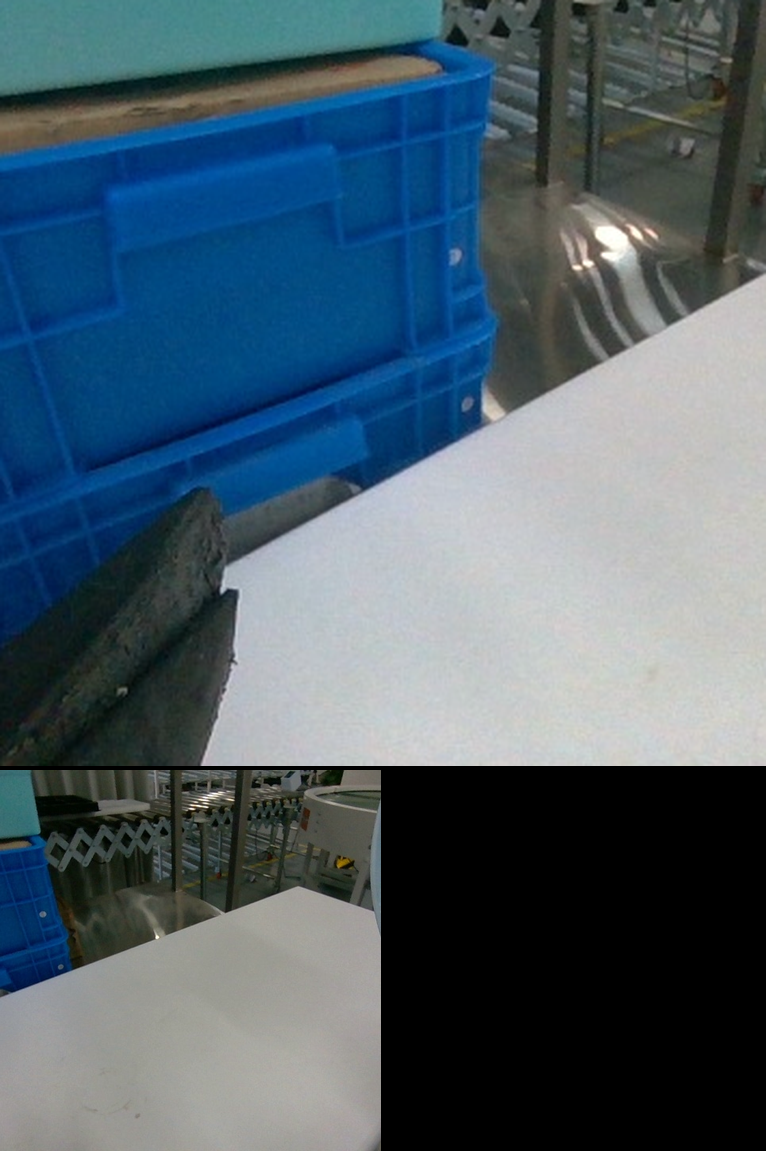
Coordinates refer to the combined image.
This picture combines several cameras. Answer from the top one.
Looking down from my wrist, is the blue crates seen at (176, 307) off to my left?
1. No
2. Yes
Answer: 2
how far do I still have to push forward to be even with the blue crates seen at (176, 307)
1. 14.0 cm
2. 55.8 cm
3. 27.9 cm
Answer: 3
